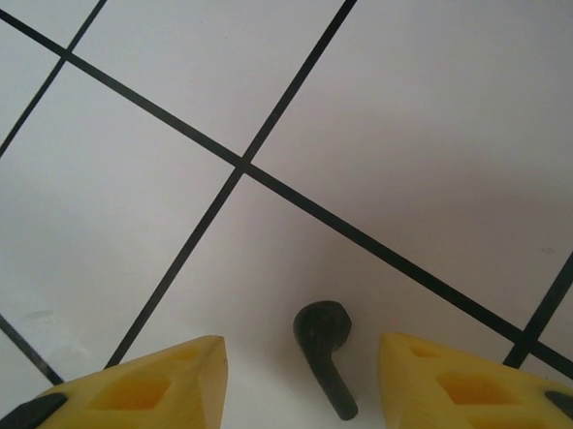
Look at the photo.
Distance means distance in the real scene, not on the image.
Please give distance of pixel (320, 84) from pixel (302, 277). 65 millimetres
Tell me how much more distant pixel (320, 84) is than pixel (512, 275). 26 millimetres
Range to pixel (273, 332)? 119 millimetres
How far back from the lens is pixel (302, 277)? 120 millimetres
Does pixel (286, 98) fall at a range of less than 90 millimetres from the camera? no
